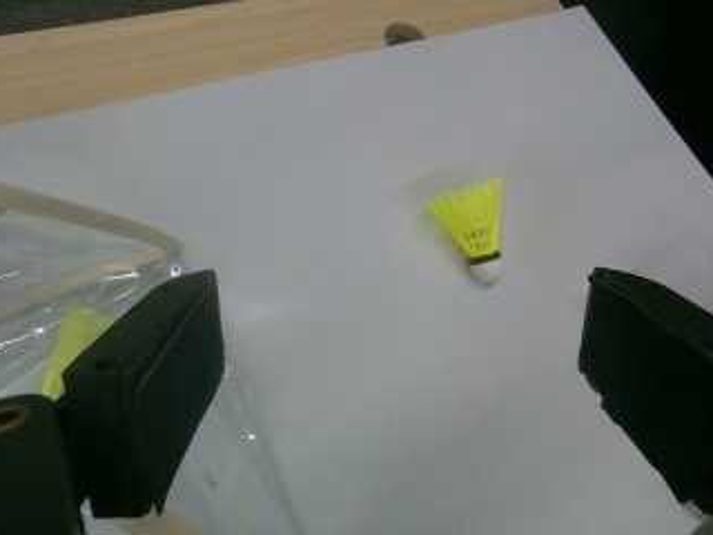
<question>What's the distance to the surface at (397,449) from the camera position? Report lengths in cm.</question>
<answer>33.7 centimeters, roughly.</answer>
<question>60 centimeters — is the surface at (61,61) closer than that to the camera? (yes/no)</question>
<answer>Yes</answer>
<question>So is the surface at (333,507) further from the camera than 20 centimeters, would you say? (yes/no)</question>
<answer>Yes</answer>
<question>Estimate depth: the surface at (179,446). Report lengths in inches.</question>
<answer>2.9 inches.</answer>
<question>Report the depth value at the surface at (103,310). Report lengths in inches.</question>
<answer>Estimated at 12.3 inches.</answer>
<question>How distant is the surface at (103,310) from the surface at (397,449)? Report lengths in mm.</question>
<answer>Around 219 millimeters, point to point.</answer>
